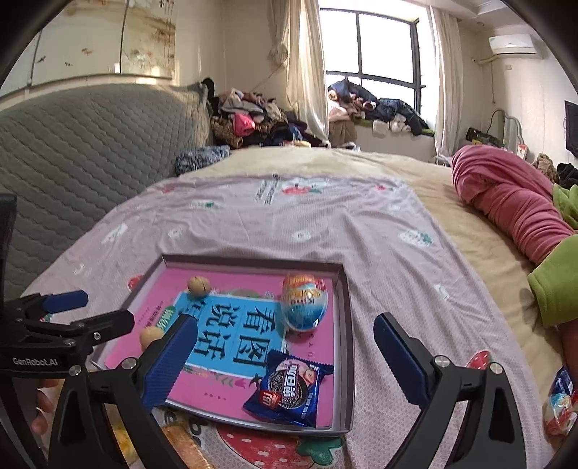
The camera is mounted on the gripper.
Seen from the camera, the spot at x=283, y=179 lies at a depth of 28 in.
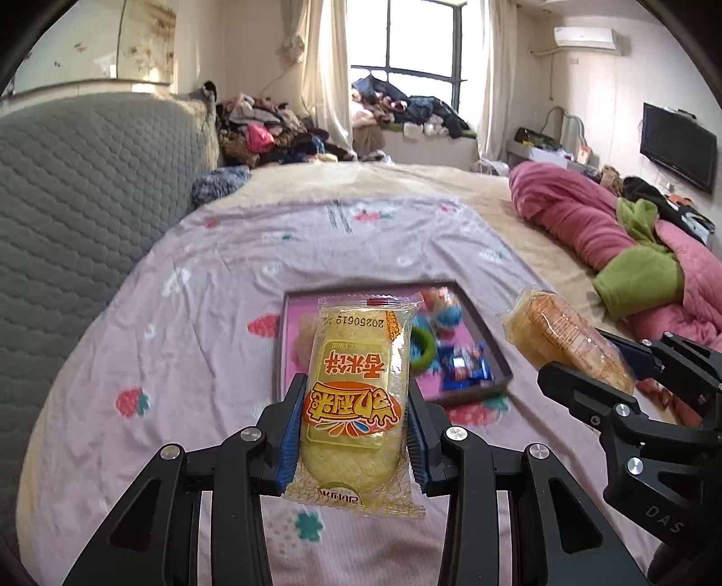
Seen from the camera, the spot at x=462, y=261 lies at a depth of 23 in.
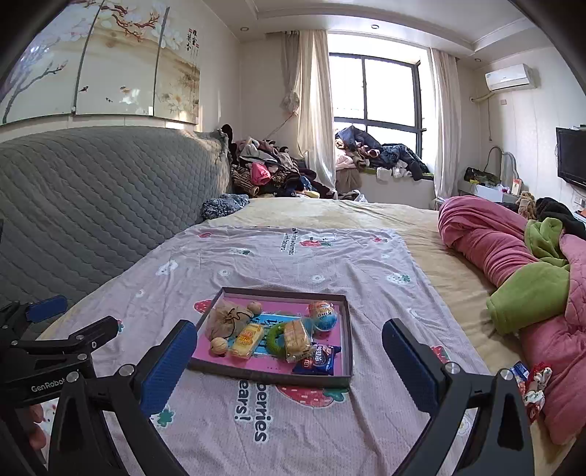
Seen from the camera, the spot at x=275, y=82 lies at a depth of 87 in.
